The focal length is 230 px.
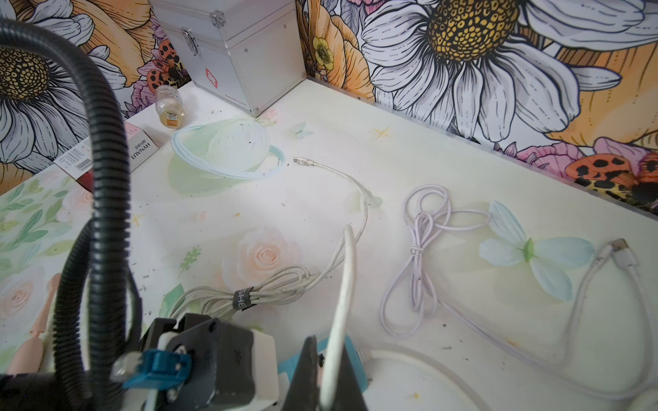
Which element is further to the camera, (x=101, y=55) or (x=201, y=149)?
(x=101, y=55)

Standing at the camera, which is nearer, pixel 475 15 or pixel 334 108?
pixel 475 15

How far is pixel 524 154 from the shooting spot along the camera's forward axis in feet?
1.123

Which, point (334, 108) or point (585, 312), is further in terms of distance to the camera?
point (334, 108)

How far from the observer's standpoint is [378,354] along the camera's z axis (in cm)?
23.1

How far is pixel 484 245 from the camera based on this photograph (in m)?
0.274

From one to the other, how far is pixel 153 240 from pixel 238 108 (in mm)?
306

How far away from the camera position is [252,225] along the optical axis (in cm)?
33.8

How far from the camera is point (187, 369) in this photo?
108 mm

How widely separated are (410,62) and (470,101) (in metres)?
0.111

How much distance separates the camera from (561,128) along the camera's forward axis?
11.48 inches

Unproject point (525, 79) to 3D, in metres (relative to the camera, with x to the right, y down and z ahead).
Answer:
(0.251, -0.157, 0.286)

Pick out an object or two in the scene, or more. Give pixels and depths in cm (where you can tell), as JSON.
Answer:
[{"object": "box", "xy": [142, 149], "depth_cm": 44.2}, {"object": "thick white cord", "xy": [347, 270]}]

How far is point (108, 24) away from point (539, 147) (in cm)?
84.1

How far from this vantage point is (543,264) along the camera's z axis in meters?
0.254

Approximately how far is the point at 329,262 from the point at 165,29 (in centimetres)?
56.1

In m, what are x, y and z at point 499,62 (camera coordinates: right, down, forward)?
(0.226, -0.182, 0.295)

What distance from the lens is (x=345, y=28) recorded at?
1.378 feet
